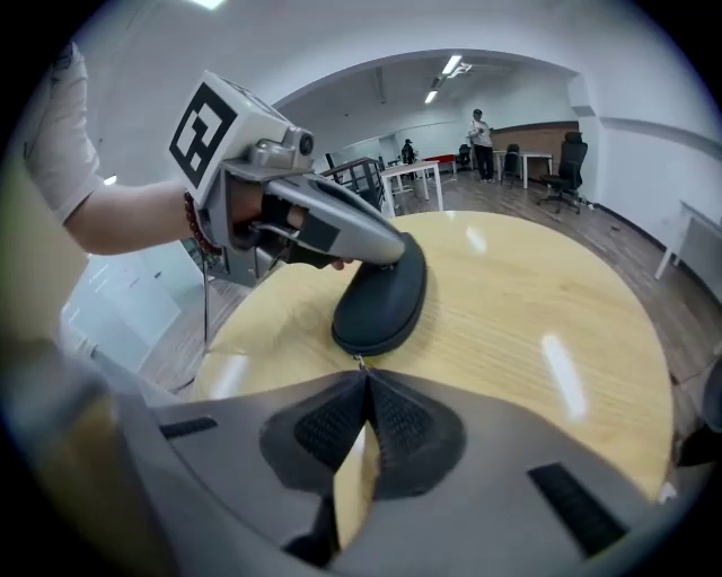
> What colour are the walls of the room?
The walls are white.
> The spot at (x=373, y=203) is how far from the case seen at (x=381, y=296)?
Estimated: 2412 mm.
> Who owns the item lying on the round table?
I can't tell who owns it from the photo.
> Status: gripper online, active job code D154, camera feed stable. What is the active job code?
The active job code is D154.
> Which of the spot at (x=424, y=345) and the spot at (x=257, y=237) is at the front, depth-wise?
The spot at (x=257, y=237) sits closer.
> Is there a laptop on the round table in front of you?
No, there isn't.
